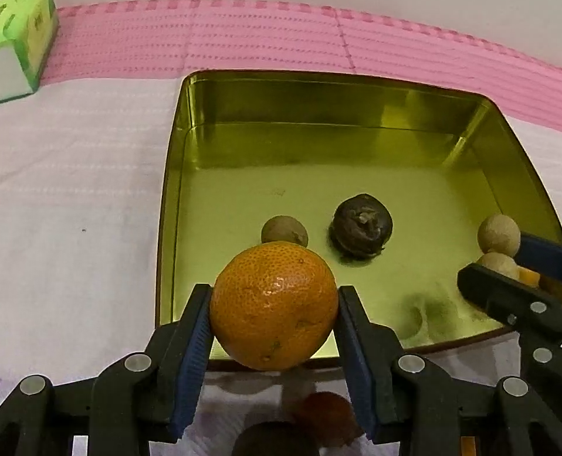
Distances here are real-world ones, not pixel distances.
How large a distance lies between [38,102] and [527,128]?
482 millimetres

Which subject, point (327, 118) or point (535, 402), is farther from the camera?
point (327, 118)

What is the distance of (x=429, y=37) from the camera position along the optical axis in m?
0.369

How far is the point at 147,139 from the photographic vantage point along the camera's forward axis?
239 millimetres

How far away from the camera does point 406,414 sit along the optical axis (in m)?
0.069

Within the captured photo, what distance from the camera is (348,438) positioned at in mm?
145

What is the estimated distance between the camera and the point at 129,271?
19.1 cm

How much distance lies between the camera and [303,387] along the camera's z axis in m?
0.172

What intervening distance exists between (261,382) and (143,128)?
191 millimetres

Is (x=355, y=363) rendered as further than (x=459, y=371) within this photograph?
No

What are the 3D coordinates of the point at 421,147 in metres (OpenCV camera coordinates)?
(0.112, -0.062, 0.267)

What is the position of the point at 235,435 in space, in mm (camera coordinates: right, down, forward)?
(-21, 103, 155)

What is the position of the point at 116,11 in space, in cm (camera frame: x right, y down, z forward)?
(-18.9, -24.5, 32.7)

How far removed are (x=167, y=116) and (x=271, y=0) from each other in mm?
224

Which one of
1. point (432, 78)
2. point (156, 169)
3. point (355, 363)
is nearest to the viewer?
point (355, 363)

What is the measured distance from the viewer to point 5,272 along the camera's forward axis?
176 mm

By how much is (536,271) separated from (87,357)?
0.241 metres

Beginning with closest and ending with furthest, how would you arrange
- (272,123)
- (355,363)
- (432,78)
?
1. (355,363)
2. (272,123)
3. (432,78)

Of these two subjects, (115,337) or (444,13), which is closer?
(115,337)

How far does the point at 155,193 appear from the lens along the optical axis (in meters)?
0.219

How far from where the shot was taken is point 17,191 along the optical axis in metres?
0.204

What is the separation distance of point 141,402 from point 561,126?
1.577ft
